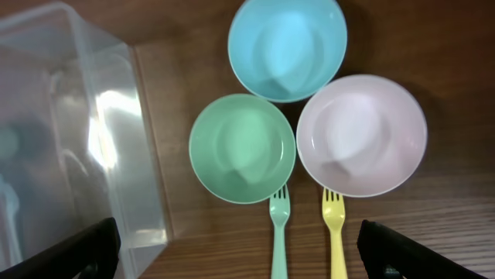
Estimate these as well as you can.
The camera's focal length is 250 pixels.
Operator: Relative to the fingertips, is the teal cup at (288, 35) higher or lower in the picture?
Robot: higher
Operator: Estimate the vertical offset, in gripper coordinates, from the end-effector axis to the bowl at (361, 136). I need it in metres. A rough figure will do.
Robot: 0.05 m down
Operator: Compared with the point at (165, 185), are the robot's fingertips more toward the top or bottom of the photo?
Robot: bottom
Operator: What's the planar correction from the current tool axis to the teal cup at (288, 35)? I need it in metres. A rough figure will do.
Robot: 0.05 m right, then 0.06 m up
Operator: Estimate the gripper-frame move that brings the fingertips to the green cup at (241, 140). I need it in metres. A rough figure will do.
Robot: 0.01 m left, then 0.07 m down, then 0.22 m forward
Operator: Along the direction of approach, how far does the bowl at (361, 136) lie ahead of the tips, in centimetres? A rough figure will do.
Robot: about 19 cm
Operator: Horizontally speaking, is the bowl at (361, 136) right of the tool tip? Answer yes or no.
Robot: yes
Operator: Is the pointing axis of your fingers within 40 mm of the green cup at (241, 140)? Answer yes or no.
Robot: no
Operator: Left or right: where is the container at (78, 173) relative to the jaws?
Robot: left
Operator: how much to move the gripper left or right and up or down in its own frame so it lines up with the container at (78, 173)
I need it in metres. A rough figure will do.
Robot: 0.26 m left, then 0.14 m down
